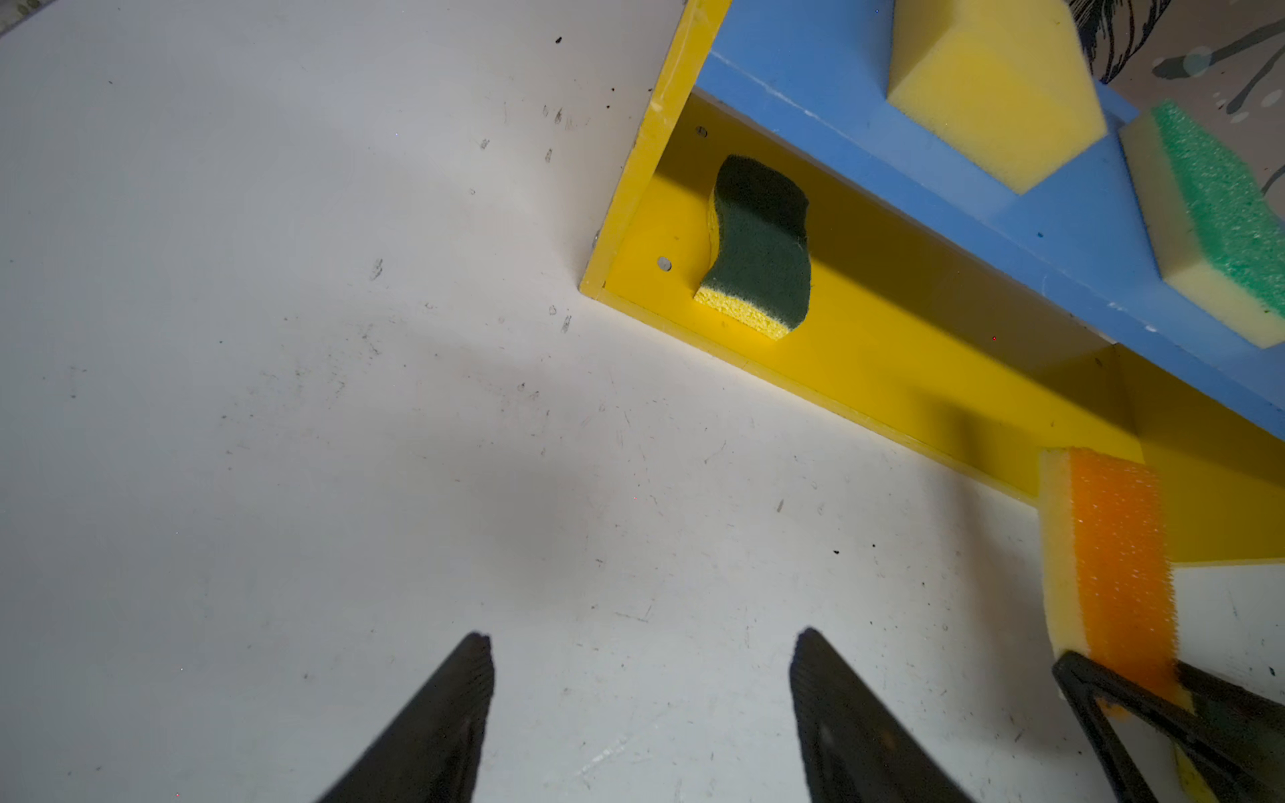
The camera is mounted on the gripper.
[request] the depth at the wavy dark-green-on-yellow sponge at (756, 286)? [cm]
[reply] I'd estimate 27.0 centimetres.
[request] the depth at the orange-topped sponge at (1108, 575)? [cm]
[reply] I'd estimate 22.0 centimetres.
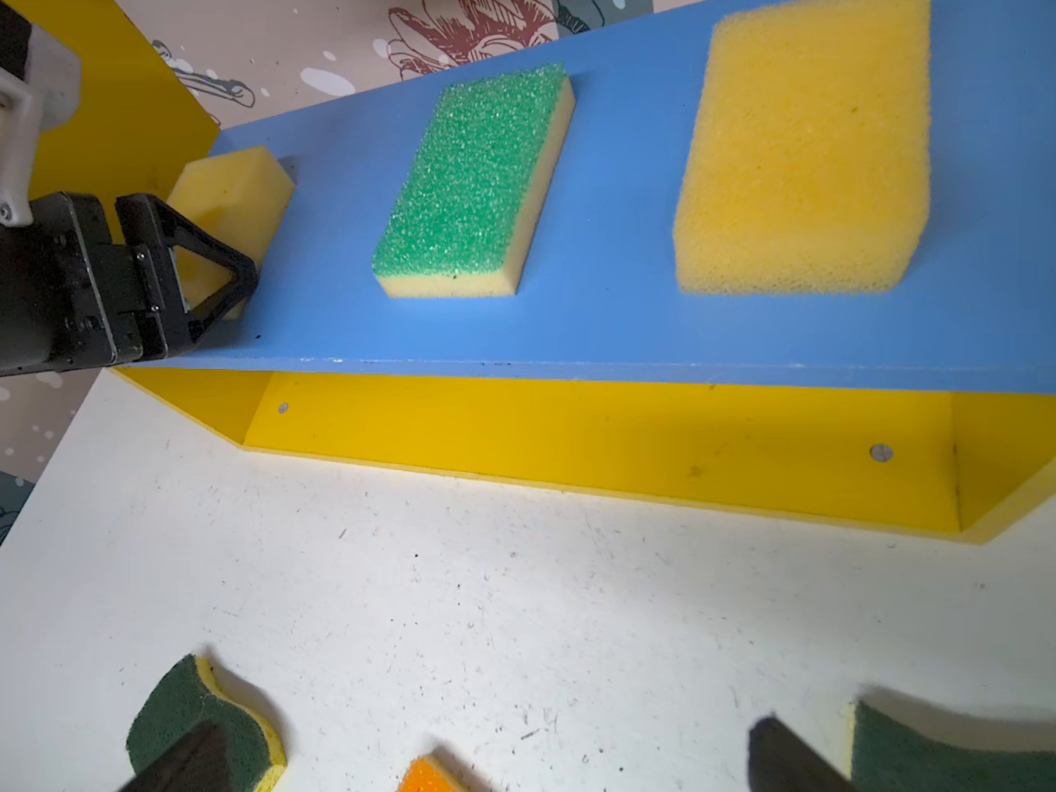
[request] the depth at the coarse green-topped sponge at (456, 240)? [cm]
[reply] I'd estimate 22.7 centimetres.
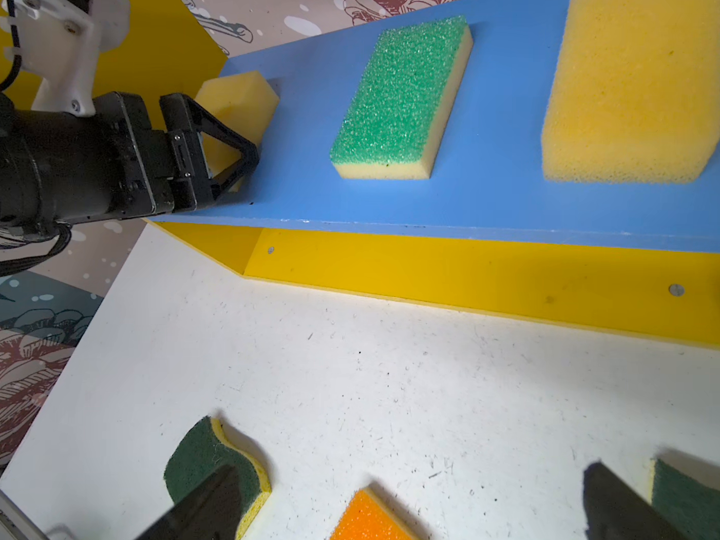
[request] the depth at the coarse green-topped sponge at (391, 132)? [cm]
[reply] I'd estimate 21.7 centimetres.
